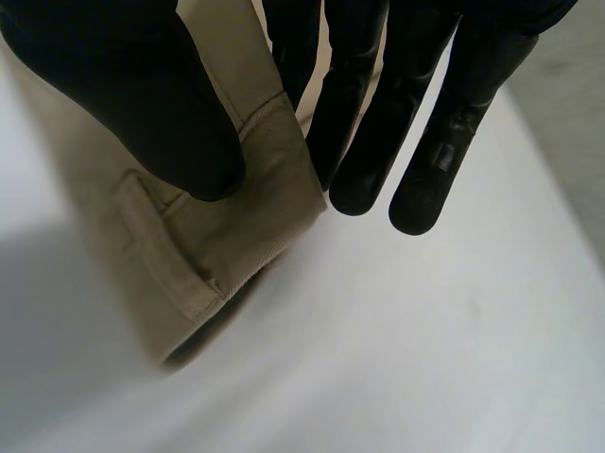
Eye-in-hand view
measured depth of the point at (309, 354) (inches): 8.9
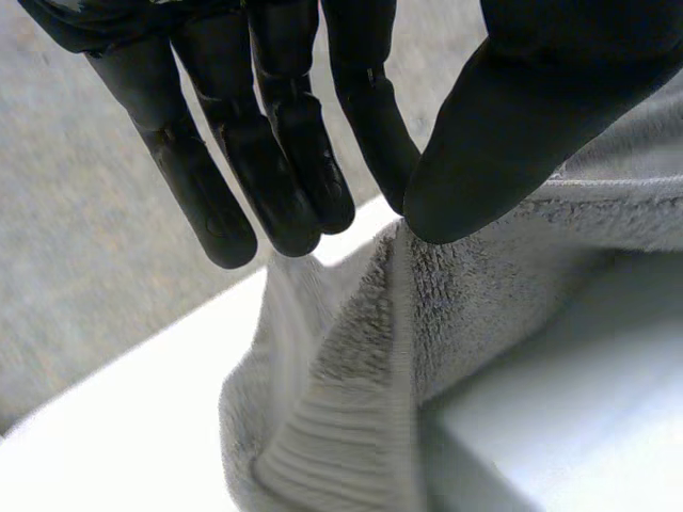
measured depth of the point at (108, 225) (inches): 22.6
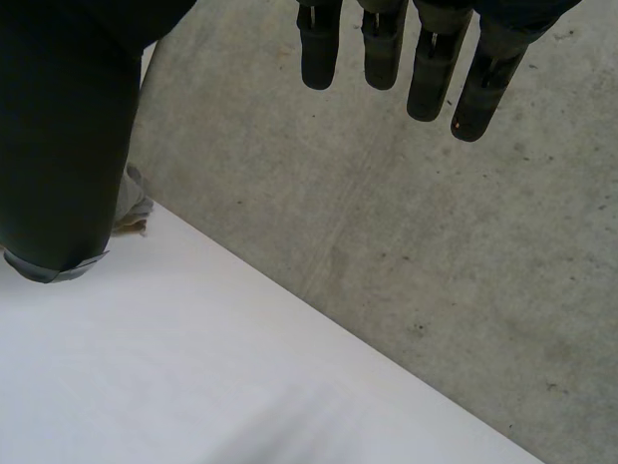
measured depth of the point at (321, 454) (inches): 15.3
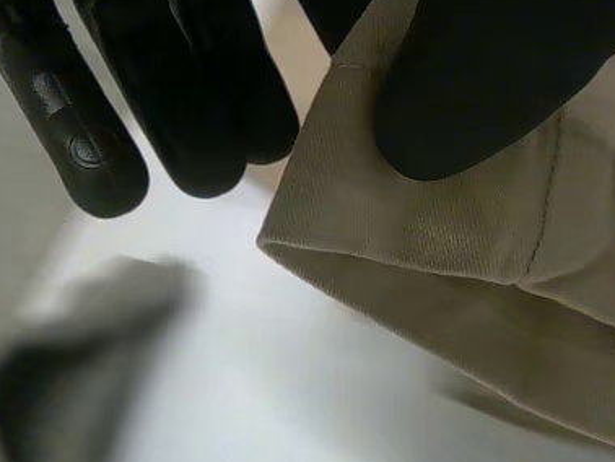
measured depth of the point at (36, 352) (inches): 13.6
